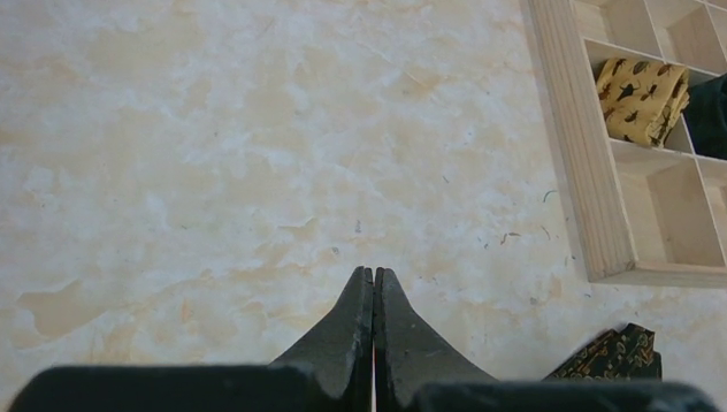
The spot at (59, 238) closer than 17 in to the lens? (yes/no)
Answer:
yes
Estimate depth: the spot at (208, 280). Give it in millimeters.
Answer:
309 mm
